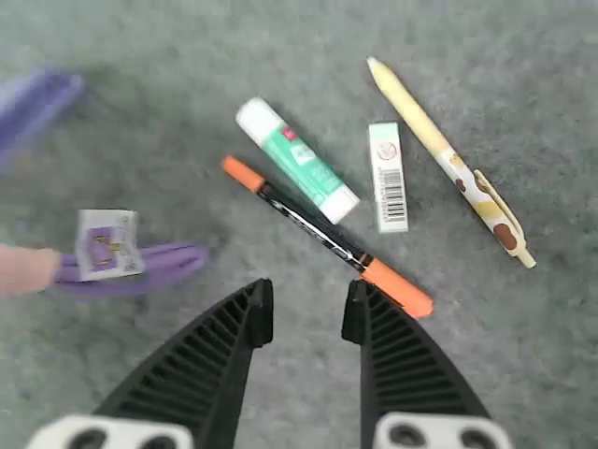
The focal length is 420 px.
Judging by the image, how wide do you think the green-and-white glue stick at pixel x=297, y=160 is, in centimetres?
~1.9 centimetres.
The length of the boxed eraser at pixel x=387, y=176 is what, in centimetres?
~6.0 centimetres.
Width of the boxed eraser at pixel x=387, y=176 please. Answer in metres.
~0.016 metres.
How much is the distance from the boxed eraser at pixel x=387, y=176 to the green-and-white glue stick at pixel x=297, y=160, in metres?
~0.048 metres.
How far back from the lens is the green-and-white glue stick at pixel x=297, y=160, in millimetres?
~224 millimetres.
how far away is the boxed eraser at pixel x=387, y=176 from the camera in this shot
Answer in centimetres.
~22.4 centimetres.
